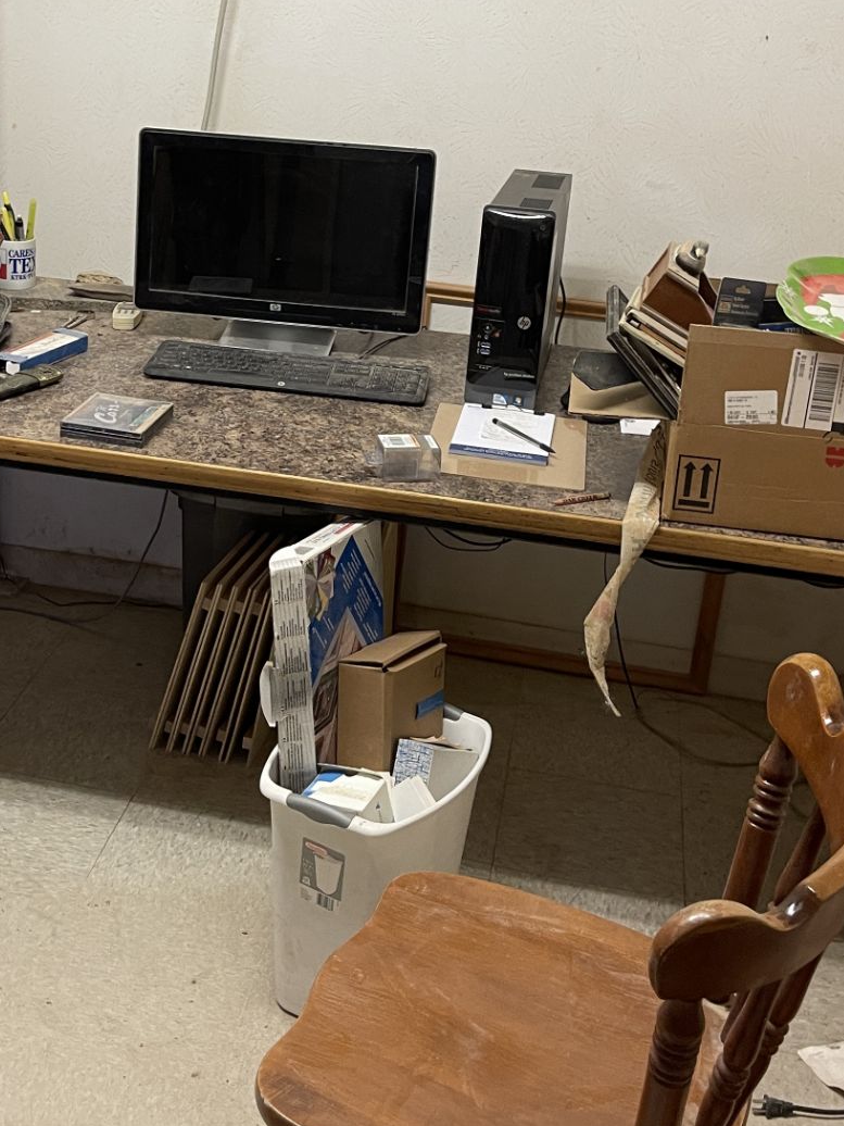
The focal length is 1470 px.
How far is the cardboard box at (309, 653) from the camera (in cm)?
198.3
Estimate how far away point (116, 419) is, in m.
2.246
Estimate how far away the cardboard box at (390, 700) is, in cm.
206.6
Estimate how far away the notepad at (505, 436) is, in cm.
229.1
